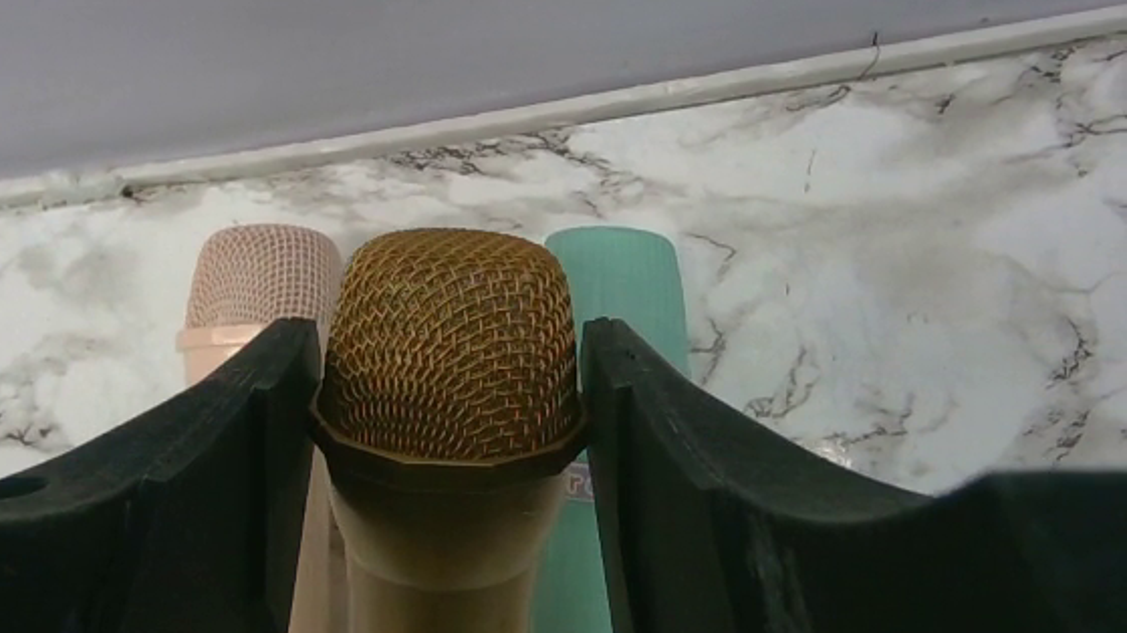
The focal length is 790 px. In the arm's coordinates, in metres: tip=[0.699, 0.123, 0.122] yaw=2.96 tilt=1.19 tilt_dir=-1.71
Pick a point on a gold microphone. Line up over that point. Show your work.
Gold microphone: pixel (448, 418)
Spot straight below the gripper: (454, 340)
Offset right in the picture ~ 0.002 m
Offset up in the picture ~ -0.016 m
Picture right, in the arm's axes = (cos(yaw), sin(yaw)) = (cos(2.96), sin(2.96)) = (-0.984, 0.181)
Picture up, in the arm's axes = (-sin(yaw), cos(yaw)) = (-0.181, -0.984)
Move = offset right * picture right + offset up * picture up = 0.002 * (-0.984, 0.181) + (-0.016) * (-0.181, -0.984) = (0.001, 0.016) m
Target = tip + move = (0.699, 0.123) + (0.001, 0.016) = (0.700, 0.139) m
Distance to move = sqrt(0.001**2 + 0.016**2) = 0.016 m
Lined up before moving (within 0.02 m)? 0.016 < 0.02, so yes
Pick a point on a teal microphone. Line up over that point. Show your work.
Teal microphone: pixel (623, 271)
Spot straight below the gripper: (454, 340)
Offset right in the picture ~ 0.036 m
Offset up in the picture ~ 0.027 m
Picture right, in the arm's axes = (cos(yaw), sin(yaw)) = (cos(2.96), sin(2.96)) = (-0.984, 0.181)
Picture up, in the arm's axes = (-sin(yaw), cos(yaw)) = (-0.181, -0.984)
Move = offset right * picture right + offset up * picture up = 0.036 * (-0.984, 0.181) + 0.027 * (-0.181, -0.984) = (-0.040, -0.020) m
Target = tip + move = (0.699, 0.123) + (-0.040, -0.020) = (0.659, 0.103) m
Distance to move = sqrt((-0.040)**2 + (-0.020)**2) = 0.045 m
Lined up before moving (within 0.02 m)? 0.045 >= 0.02, so no
